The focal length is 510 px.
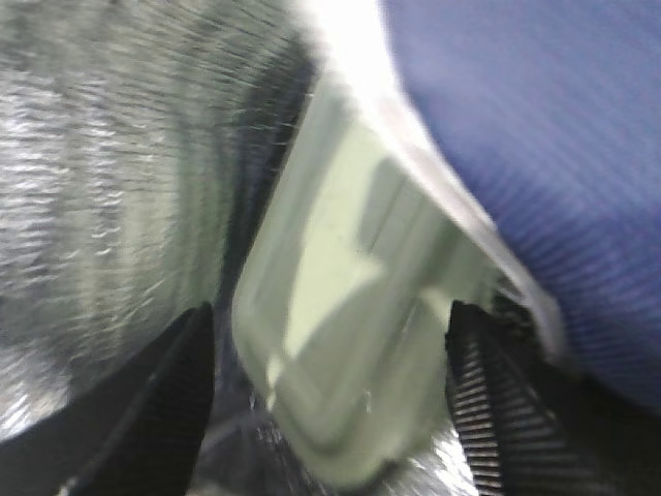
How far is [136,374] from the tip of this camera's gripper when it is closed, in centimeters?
4.8

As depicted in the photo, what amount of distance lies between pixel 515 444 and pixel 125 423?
2.34 inches

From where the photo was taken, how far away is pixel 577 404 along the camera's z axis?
7.7 centimetres

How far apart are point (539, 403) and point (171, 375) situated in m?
0.061

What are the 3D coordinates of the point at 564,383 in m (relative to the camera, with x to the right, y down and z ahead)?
(0.038, 0.025, 0.083)

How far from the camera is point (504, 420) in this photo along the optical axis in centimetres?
8.6

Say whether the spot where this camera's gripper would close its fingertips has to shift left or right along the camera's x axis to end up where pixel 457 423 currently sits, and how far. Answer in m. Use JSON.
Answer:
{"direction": "right", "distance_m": 0.028}

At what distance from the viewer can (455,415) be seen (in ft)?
0.366

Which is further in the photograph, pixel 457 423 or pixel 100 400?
pixel 457 423

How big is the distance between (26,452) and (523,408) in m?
0.070

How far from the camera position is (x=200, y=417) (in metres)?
0.108

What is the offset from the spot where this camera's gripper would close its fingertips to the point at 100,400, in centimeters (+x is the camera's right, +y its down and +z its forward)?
(-3.4, 0.1, -4.3)

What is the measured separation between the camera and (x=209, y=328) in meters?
0.112

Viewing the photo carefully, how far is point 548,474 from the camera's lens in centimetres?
6.9

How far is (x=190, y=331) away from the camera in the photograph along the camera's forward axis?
0.101 meters

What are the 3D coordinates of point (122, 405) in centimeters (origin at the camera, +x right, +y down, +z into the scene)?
(-3.2, 2.6, 7.7)

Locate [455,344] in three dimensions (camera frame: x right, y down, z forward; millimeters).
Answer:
(27, 25, 110)

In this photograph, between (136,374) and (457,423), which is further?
(457,423)

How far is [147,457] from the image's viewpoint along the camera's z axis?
0.079 m

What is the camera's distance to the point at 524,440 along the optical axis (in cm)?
7.8

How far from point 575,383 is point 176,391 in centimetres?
6.9

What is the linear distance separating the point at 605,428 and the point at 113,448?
0.066 metres

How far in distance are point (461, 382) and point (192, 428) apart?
5.6 cm
